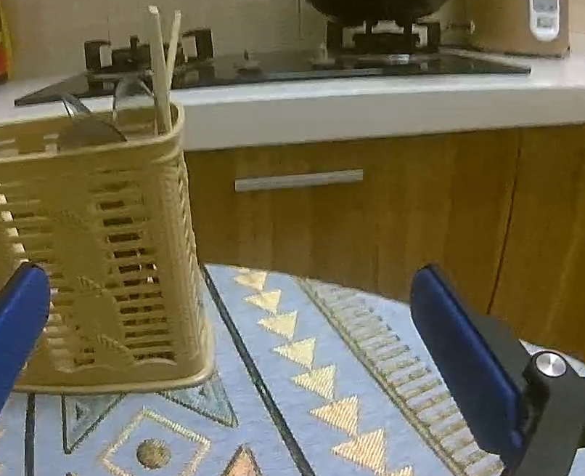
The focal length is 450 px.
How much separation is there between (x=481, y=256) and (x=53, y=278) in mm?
556

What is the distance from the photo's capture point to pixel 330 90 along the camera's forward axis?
458mm

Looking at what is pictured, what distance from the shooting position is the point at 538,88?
47.2cm

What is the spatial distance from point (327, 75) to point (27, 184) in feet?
1.39

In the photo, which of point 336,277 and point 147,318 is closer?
point 147,318

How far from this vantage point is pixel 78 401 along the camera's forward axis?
0.732 ft

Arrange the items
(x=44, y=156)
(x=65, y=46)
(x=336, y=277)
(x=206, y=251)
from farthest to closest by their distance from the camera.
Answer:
(x=65, y=46)
(x=336, y=277)
(x=206, y=251)
(x=44, y=156)

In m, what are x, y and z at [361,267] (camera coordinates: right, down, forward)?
(0.088, 0.038, 0.562)

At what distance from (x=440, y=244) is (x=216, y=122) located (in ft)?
1.08

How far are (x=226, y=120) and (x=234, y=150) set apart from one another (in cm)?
3.5

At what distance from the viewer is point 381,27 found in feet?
2.34

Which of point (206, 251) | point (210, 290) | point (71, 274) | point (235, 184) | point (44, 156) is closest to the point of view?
point (44, 156)

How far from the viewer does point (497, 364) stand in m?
0.08

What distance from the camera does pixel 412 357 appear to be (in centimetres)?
25.5

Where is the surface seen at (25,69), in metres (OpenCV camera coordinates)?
(-0.636, -0.384, 0.873)

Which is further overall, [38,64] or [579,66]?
[38,64]

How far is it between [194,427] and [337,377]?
8.3cm

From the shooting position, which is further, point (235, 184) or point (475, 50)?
point (475, 50)

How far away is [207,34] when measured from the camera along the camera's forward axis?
68.6 cm

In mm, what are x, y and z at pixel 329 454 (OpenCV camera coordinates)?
(21, 107, 202)

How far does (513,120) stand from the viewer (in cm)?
48.4

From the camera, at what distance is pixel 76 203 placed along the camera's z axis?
174mm

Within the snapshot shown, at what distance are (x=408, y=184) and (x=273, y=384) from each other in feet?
1.12
